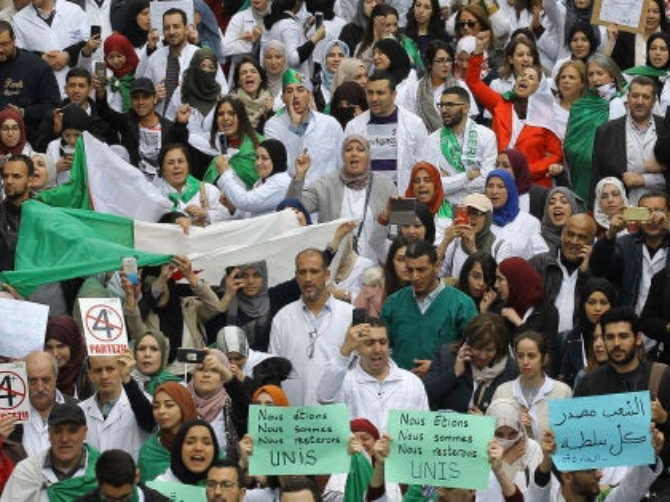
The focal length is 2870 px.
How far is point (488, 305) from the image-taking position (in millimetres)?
18198

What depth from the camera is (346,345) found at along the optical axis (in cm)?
1680

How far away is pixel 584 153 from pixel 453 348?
13.4 ft

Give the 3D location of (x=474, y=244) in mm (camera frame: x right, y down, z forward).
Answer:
(934, -43, 19197)

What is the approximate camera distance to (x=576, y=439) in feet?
49.0

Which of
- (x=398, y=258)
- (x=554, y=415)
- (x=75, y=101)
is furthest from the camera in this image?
(x=75, y=101)

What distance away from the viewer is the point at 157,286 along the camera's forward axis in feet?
60.8

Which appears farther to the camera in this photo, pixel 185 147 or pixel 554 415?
pixel 185 147

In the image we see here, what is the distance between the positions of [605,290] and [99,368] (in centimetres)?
314

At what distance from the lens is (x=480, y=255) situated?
724 inches

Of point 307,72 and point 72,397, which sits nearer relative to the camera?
point 72,397

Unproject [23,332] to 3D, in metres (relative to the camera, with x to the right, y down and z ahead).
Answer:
(-1.89, 0.49, 17.33)

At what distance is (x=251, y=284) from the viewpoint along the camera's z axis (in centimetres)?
1873

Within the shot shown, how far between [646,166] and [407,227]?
216 cm

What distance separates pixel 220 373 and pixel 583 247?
3.09m

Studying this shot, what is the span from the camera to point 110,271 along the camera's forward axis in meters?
18.8

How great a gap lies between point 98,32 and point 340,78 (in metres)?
2.11

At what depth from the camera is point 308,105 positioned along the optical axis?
2144 cm

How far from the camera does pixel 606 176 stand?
2032 centimetres

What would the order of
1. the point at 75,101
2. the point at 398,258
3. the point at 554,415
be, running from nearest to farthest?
the point at 554,415, the point at 398,258, the point at 75,101

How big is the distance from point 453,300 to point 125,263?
7.16 ft

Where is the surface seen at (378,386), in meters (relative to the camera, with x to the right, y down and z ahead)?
(0.26, 0.79, 16.74)
